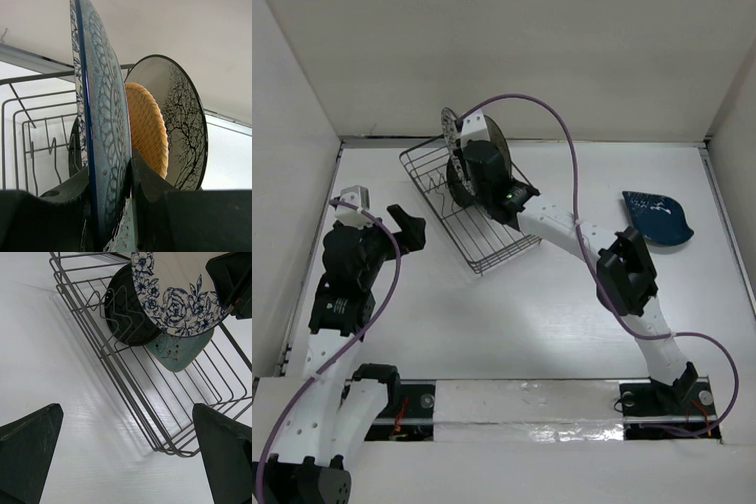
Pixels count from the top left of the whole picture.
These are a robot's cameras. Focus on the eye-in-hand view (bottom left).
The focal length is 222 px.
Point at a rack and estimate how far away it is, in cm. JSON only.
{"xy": [179, 414], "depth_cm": 44.4}
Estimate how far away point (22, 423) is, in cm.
10.4
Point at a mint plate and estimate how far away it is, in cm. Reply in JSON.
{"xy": [181, 352], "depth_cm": 39.9}
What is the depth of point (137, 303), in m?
0.40
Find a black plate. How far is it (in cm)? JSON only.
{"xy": [125, 320], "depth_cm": 42.5}
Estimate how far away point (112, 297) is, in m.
0.42
